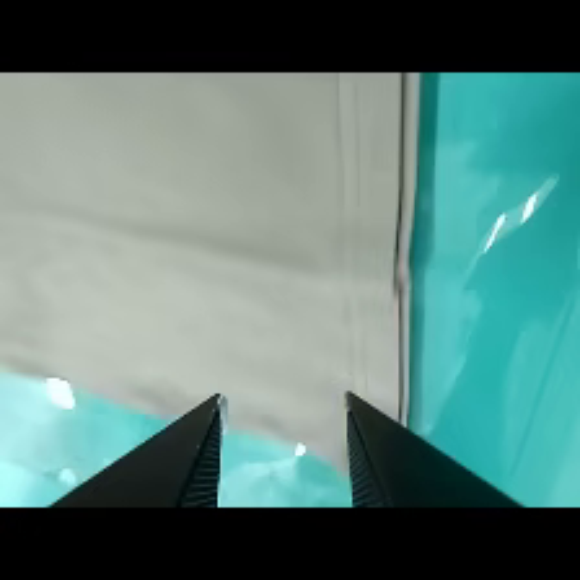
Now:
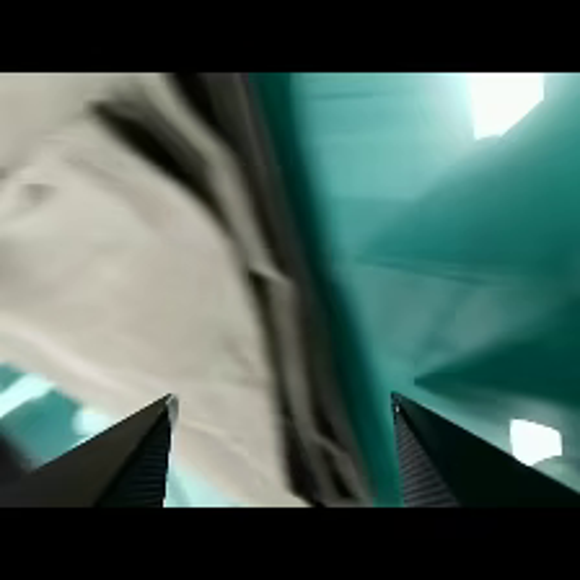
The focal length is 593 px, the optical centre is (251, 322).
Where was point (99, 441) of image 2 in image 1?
on the gripper
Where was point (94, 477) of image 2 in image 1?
on the gripper
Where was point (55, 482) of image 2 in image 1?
on the gripper
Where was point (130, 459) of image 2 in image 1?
on the gripper
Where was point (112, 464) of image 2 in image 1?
on the gripper
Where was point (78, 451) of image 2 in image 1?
on the gripper
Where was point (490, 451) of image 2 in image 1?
on the gripper
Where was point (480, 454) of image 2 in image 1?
on the gripper
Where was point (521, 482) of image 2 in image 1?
on the gripper
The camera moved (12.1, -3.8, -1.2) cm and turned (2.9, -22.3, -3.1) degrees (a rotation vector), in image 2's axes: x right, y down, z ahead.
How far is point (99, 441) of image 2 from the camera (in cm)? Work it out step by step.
Same point in image 1: it moves with the camera, so can't triangulate
Depth by eye ≈ 13.1 cm
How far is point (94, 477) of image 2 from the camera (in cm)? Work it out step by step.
Same point in image 1: it moves with the camera, so can't triangulate
Depth by eye ≈ 11.4 cm
